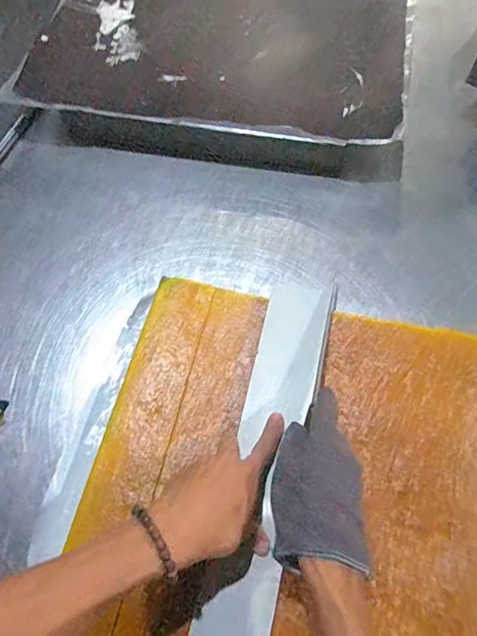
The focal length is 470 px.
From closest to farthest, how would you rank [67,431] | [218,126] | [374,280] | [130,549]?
[130,549]
[67,431]
[374,280]
[218,126]

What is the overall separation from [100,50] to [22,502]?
0.648m

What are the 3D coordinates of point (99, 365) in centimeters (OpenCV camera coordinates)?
(-17.2, 5.8, 58.8)

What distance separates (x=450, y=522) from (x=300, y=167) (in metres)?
0.499

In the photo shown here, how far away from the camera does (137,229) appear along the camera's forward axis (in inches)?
26.25

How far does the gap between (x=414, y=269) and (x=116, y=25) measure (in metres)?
0.605

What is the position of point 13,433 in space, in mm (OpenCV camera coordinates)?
(-262, 134, 558)

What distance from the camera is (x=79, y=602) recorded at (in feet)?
1.059

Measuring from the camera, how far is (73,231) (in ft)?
2.185

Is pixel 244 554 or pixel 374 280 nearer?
pixel 244 554

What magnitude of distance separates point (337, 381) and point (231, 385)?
120mm

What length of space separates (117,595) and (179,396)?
0.232 metres

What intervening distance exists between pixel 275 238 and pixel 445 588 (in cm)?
44.2

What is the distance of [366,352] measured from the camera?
1.798ft

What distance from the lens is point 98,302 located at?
0.625 meters

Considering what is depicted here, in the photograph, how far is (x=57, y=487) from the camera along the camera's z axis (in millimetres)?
526

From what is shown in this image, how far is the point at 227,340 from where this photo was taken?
22.31 inches

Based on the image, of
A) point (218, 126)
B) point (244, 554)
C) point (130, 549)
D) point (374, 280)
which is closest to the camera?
point (130, 549)

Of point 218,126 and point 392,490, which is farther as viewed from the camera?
point 218,126

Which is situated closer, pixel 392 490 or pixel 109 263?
pixel 392 490

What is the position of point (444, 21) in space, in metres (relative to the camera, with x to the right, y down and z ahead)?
(0.370, -0.532, 0.819)

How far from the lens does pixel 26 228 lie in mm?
661

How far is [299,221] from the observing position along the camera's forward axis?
66.4cm
